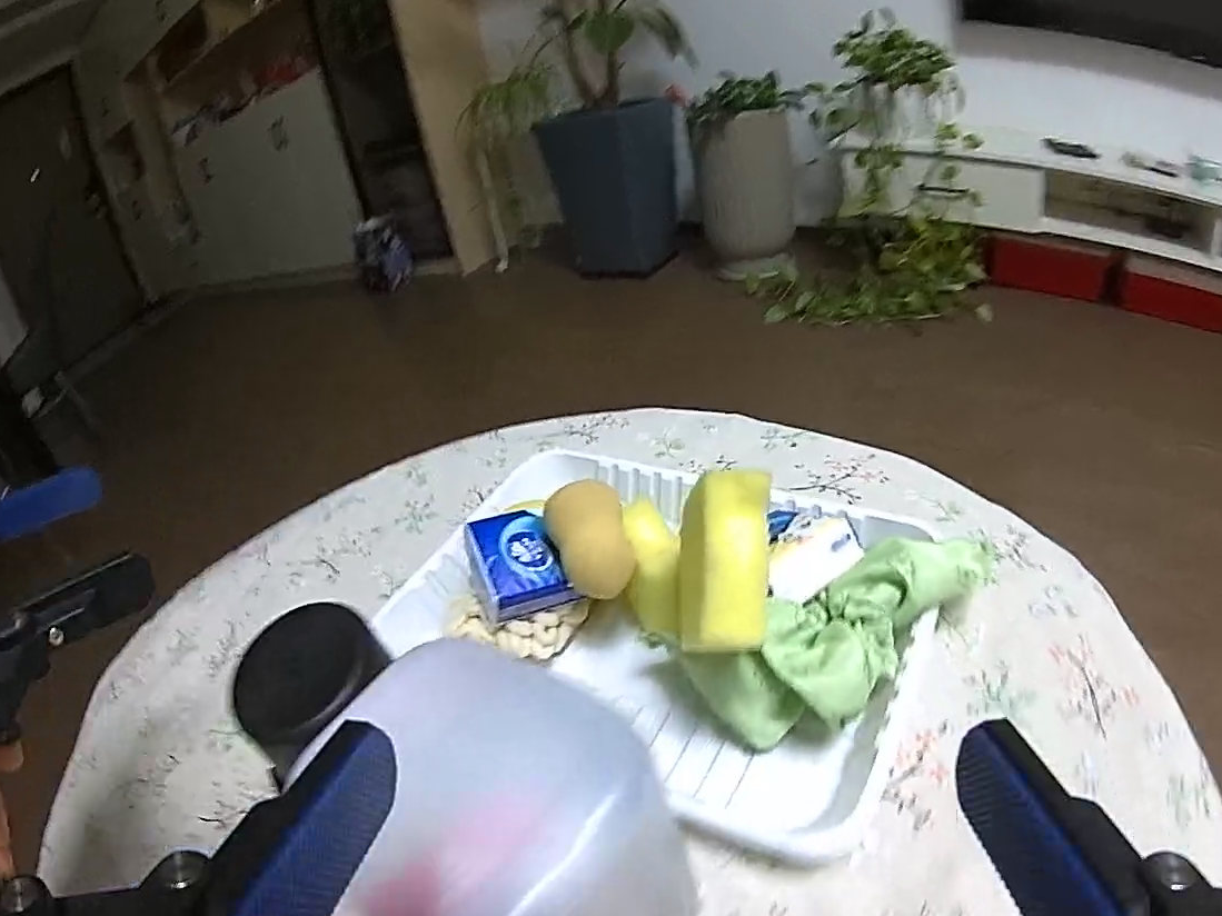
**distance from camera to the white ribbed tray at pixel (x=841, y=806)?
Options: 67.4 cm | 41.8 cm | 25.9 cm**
25.9 cm

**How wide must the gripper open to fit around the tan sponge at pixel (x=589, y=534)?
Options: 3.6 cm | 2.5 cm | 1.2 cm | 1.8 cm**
3.6 cm

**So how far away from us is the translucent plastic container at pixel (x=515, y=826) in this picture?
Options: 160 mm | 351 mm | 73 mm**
160 mm

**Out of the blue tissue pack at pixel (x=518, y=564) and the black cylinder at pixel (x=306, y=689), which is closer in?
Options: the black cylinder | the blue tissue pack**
the black cylinder

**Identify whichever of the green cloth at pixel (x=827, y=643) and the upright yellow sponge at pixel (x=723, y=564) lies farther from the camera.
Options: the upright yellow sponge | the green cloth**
the green cloth

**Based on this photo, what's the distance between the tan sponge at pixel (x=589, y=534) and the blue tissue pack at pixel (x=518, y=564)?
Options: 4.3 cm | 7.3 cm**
4.3 cm

